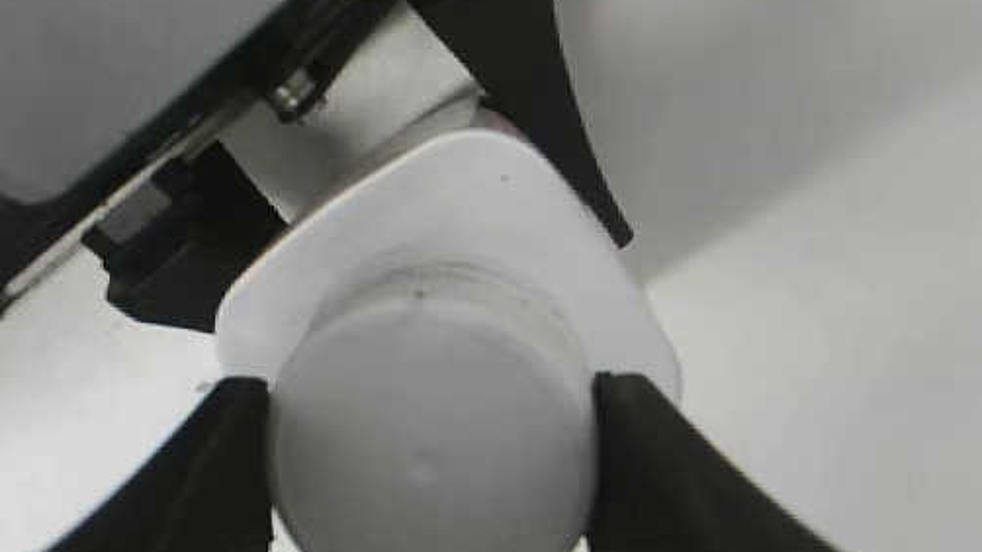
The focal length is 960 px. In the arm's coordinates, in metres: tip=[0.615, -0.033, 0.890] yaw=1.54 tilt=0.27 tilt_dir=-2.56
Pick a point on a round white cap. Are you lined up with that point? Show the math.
Round white cap: pixel (429, 449)
Where the gripper would land: (434, 448)
Error right in the image: about 0.001 m
Error up in the image: about 0.006 m
Image right, in the arm's axes = (cos(yaw), sin(yaw)) = (cos(1.54), sin(1.54)) = (0.031, 1.000)
Image up, in the arm's axes = (-sin(yaw), cos(yaw)) = (-1.000, 0.031)
Move = error right * image right + error up * image up = 0.001 * (0.031, 1.000) + 0.006 * (-1.000, 0.031) = (-0.006, 0.001) m
Target = tip + move = (0.615, -0.033) + (-0.006, 0.001) = (0.609, -0.032) m
Length of the move = sqrt((-0.006)^2 + 0.001^2) = 0.006 m
Lined up (within 0.02 m)? 0.006 < 0.02, so yes
